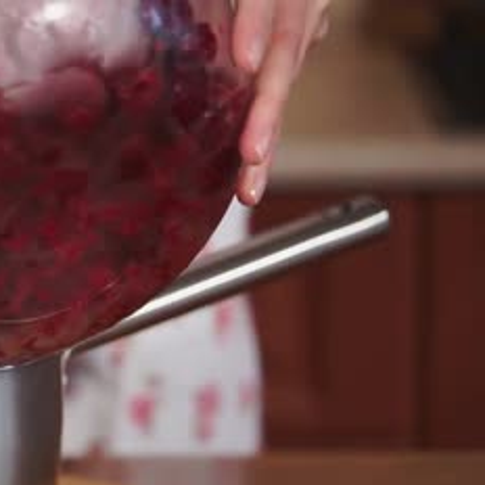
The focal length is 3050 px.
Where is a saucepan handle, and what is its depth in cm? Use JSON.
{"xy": [253, 264], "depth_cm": 139.9}
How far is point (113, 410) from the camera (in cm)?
202.0
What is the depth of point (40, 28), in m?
1.204
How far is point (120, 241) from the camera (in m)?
1.241
